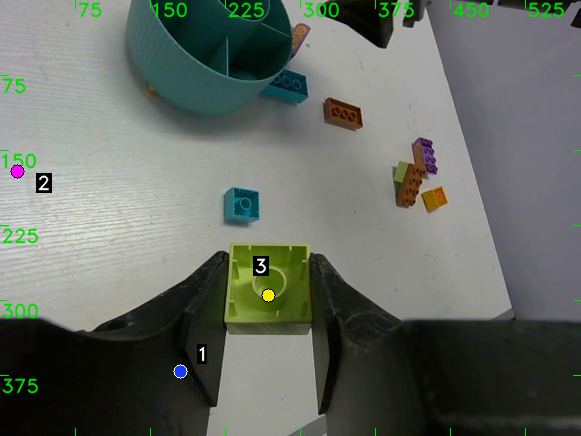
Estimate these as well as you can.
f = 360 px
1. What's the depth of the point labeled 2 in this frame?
The camera's distance to the point labeled 2 comes out to 11.3 inches.
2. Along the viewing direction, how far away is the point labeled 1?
The point labeled 1 has a depth from the camera of 3.0 inches.
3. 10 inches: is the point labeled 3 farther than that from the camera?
No
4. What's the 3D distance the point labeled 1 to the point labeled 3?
The distance from the point labeled 1 to the point labeled 3 is 2.4 inches.
